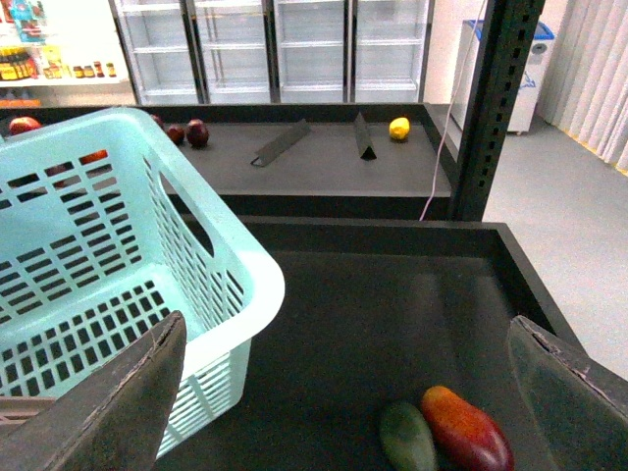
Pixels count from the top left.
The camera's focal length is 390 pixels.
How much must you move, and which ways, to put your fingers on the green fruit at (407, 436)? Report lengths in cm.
right by 9.6 centimetres, down by 33.7 centimetres, forward by 19.0 centimetres

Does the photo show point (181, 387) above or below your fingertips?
below

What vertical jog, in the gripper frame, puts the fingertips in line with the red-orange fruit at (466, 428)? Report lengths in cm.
down by 33.1 centimetres

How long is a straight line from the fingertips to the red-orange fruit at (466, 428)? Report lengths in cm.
41.8 centimetres

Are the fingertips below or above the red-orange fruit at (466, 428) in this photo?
above

